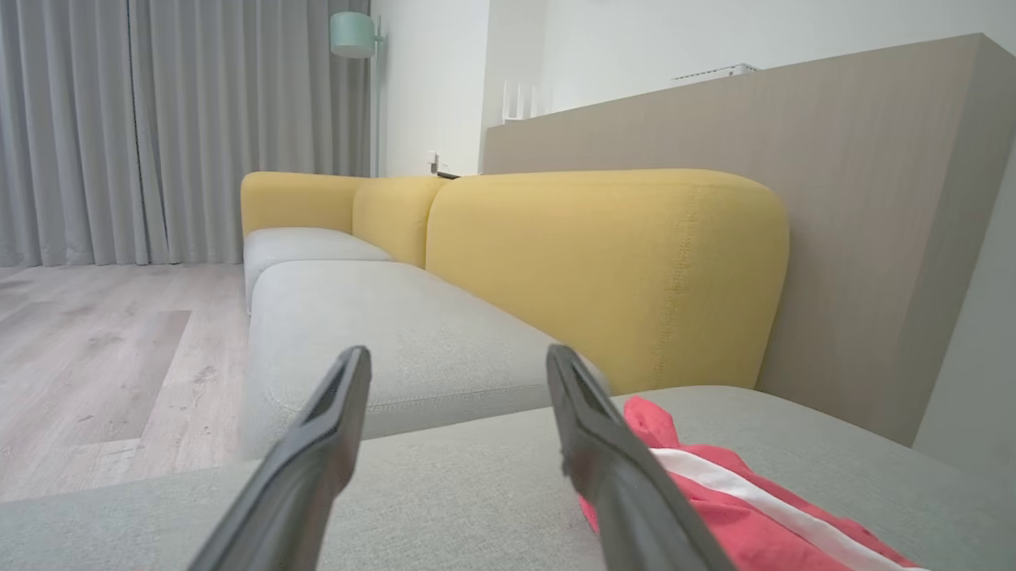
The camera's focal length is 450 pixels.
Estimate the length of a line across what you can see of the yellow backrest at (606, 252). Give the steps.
True span: about 44.3 cm
Endpoints: (605, 171), (610, 384)
Span in pixels = sqrt((610 - 605)^2 + (384 - 171)^2) = 213 px
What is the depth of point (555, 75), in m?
1.857
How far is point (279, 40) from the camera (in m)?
3.084
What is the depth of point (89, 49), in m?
2.670
